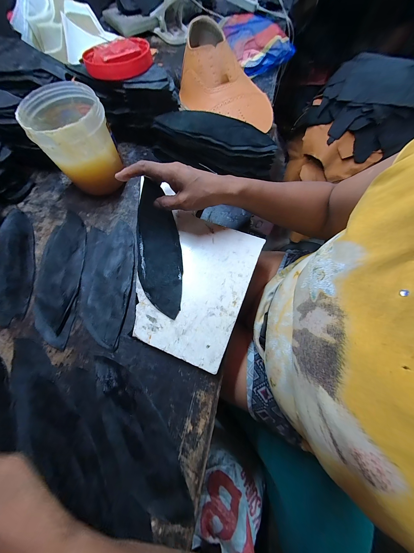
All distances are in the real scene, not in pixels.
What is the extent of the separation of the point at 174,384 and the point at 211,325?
97 millimetres

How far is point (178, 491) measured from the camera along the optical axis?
0.228m

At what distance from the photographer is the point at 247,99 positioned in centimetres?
44.9

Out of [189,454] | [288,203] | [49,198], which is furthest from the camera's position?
[49,198]

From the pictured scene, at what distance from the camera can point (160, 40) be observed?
583 mm

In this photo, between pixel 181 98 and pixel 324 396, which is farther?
pixel 181 98

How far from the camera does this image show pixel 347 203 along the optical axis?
0.282m

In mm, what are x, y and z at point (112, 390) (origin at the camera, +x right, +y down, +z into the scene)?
(-132, 160, 268)

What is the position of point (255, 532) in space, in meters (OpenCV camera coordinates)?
(0.131, 0.685, 0.514)

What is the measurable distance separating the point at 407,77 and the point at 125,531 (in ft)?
4.048

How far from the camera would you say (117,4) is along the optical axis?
0.595 meters

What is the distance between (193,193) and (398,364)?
271 mm

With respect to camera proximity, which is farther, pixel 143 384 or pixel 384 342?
pixel 143 384

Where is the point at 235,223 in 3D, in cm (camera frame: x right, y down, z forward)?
(5.4, -10.0, 36.3)

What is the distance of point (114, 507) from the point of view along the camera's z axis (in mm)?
223

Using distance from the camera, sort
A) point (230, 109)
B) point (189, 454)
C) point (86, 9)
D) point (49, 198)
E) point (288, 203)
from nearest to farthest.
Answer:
1. point (189, 454)
2. point (288, 203)
3. point (49, 198)
4. point (230, 109)
5. point (86, 9)

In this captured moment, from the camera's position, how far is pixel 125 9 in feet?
1.949

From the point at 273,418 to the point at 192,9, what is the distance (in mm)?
1092

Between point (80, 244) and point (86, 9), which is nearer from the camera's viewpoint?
point (80, 244)

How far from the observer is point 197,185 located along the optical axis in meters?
0.262

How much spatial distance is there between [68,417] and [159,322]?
172 mm

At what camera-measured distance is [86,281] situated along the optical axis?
32.5 cm

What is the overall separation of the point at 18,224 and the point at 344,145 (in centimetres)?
101.1
